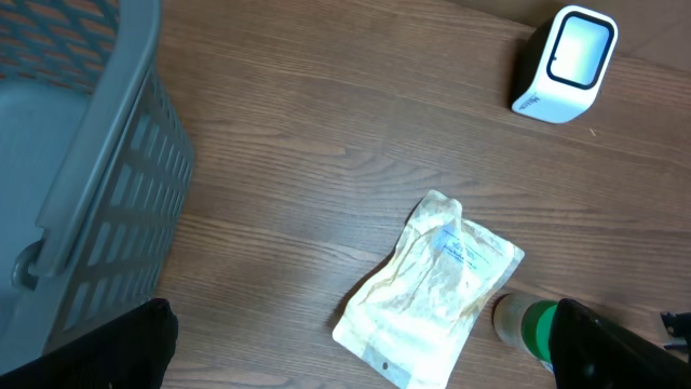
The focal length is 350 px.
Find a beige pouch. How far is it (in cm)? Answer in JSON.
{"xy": [404, 327], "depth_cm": 40.9}
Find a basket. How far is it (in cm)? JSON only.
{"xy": [97, 152], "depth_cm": 15.7}
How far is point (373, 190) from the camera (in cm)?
45.3
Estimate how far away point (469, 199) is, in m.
0.471
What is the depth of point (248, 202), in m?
0.429
